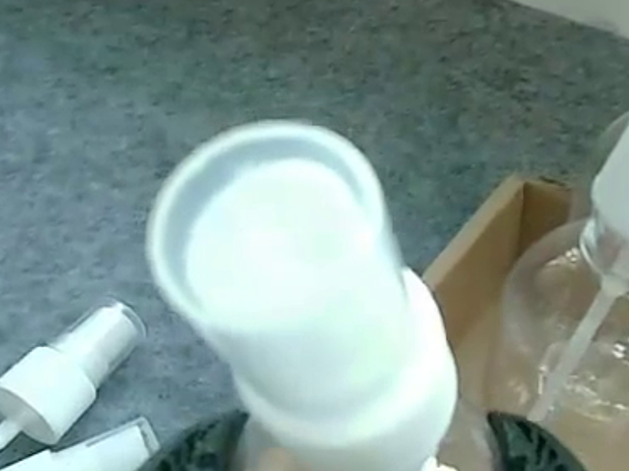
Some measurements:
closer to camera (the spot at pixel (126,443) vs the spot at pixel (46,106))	spot at pixel (126,443)
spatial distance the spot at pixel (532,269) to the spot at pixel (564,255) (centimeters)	1.2
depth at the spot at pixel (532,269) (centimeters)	14.8
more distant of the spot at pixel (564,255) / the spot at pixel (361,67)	spot at pixel (361,67)
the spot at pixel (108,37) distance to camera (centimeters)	35.7
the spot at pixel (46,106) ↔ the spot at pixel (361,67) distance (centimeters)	13.1
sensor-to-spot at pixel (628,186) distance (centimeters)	11.1
